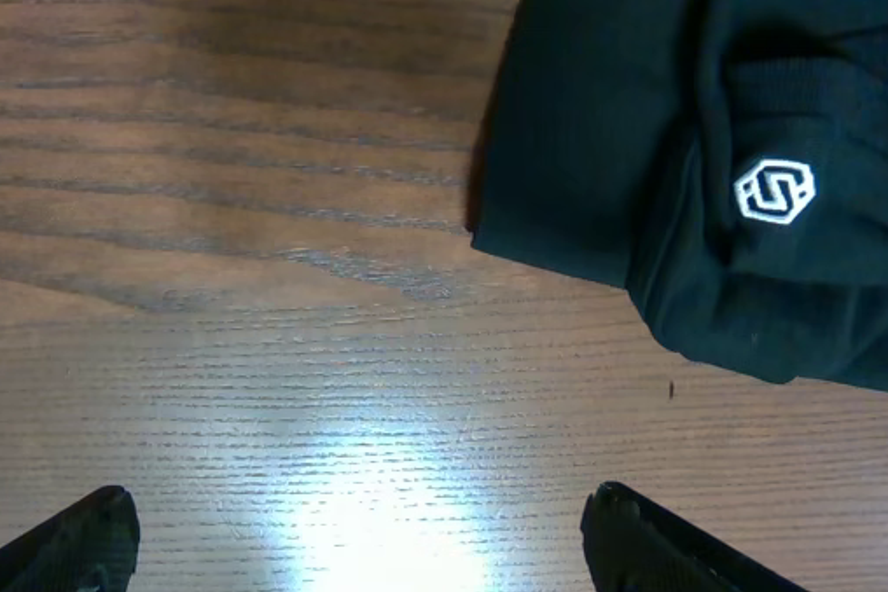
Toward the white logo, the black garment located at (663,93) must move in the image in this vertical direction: down.
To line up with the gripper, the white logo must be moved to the left in this image.
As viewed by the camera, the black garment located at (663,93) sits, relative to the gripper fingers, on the right.
